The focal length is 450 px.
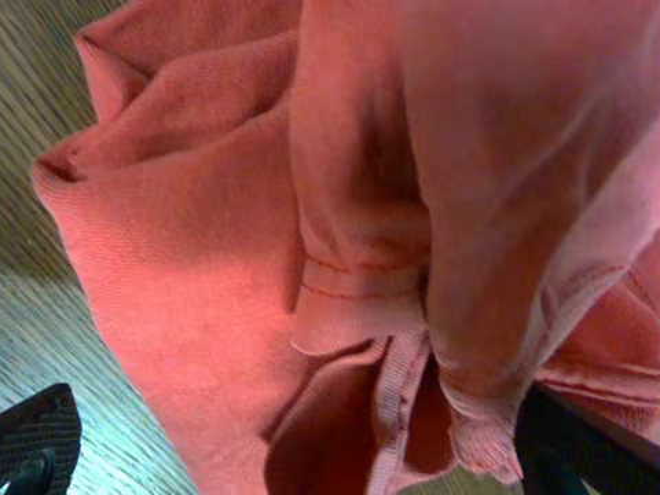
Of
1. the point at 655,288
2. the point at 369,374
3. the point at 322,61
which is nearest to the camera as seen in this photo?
the point at 322,61

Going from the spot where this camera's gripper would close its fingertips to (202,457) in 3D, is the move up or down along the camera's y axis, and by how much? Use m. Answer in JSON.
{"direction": "down", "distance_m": 0.017}

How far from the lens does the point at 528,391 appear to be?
90 millimetres

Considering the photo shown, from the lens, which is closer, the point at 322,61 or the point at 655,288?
the point at 322,61

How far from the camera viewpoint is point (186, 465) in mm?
109

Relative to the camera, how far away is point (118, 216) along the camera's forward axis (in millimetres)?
81

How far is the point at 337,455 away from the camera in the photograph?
10.3cm

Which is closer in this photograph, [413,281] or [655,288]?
[413,281]

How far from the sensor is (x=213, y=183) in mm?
82

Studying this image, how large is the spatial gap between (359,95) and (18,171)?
0.264ft

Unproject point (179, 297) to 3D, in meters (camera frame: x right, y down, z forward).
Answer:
(-0.030, 0.010, 0.087)

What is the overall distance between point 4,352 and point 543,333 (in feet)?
0.405

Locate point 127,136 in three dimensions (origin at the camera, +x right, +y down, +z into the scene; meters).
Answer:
(-0.038, -0.021, 0.082)

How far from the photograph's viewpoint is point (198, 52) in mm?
90

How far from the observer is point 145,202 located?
8.1 centimetres

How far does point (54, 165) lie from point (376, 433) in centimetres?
8.7

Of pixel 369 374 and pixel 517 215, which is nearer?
pixel 517 215

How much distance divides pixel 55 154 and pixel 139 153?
0.060 feet

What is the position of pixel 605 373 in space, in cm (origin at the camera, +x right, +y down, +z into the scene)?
(6.7, 3.1, 11.4)

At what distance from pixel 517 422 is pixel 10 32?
0.451ft

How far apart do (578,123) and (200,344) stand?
7.9 cm

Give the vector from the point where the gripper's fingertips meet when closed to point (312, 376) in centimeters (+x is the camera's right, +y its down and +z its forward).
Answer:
(0.4, -0.6, 0.4)

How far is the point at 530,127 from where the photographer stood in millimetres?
71

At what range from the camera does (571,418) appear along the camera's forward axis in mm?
79

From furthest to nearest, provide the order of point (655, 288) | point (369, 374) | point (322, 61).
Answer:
point (655, 288), point (369, 374), point (322, 61)

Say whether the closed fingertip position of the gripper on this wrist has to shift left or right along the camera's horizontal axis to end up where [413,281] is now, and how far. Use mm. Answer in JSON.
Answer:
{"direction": "right", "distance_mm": 23}

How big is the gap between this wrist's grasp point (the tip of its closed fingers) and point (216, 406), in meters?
0.019
